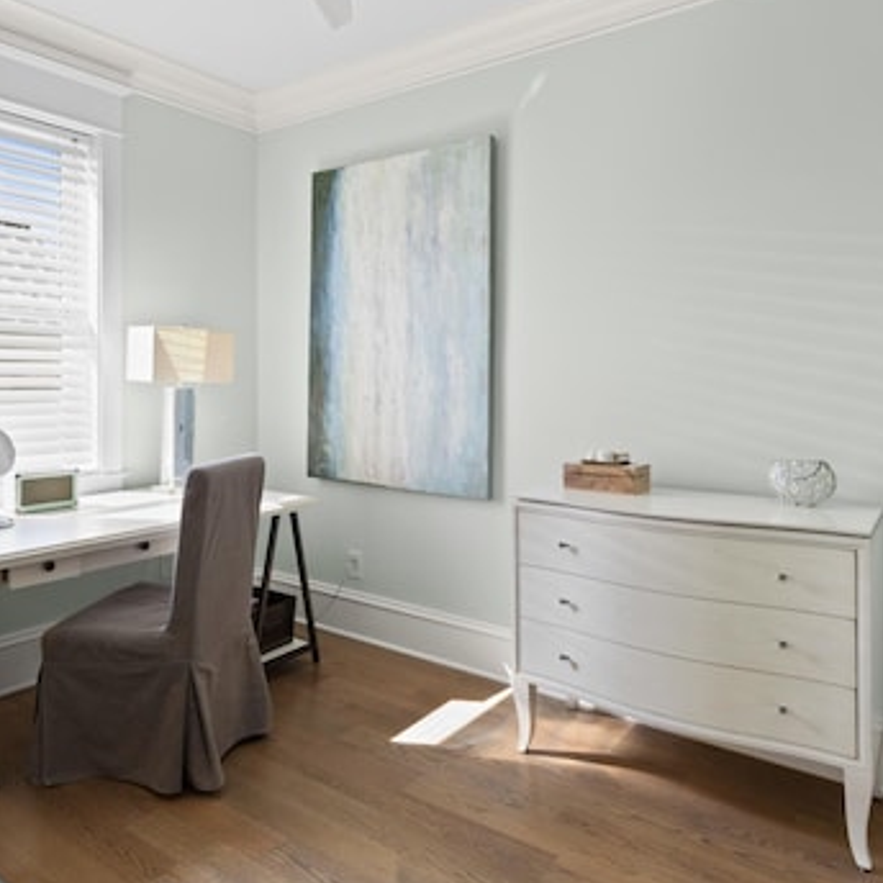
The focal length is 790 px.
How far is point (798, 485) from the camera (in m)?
2.285
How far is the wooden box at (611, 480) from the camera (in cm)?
254.9
